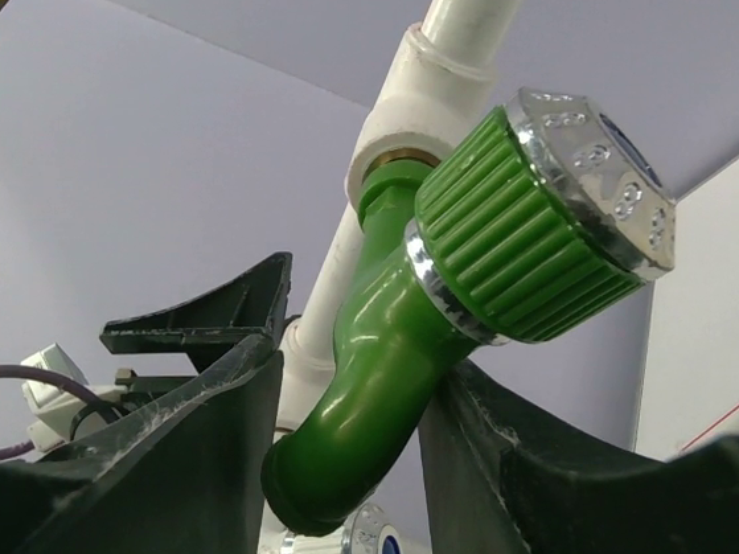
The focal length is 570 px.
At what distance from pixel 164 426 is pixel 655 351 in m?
0.70

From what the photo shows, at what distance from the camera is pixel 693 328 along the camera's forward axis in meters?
0.63

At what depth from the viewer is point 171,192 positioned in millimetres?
702

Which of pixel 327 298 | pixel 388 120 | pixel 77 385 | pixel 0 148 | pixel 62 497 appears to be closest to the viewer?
pixel 62 497

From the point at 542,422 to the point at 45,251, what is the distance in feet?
2.21

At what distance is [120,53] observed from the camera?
775mm

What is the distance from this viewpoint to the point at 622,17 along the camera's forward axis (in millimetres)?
601

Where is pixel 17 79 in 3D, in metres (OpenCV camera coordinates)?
(-0.452, -0.254, 0.719)

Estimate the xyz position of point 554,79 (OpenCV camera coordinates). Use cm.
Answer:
(22.3, -23.8, 69.2)

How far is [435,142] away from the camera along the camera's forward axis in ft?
0.55

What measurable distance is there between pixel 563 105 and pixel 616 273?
0.03 metres

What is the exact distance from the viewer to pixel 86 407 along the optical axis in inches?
12.41

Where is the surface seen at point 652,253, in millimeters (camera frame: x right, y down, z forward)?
(43, -4, 88)

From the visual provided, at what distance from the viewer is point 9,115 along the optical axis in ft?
2.28

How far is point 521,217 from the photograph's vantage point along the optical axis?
0.09 m

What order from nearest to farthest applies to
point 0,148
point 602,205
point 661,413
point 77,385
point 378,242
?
1. point 602,205
2. point 378,242
3. point 77,385
4. point 661,413
5. point 0,148

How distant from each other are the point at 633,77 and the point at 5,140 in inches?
29.47

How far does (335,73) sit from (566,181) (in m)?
0.76

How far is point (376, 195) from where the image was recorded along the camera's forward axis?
0.16 metres

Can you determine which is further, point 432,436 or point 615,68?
point 615,68

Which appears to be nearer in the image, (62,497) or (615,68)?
(62,497)

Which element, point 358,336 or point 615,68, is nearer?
point 358,336

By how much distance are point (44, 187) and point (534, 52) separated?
59.9 centimetres
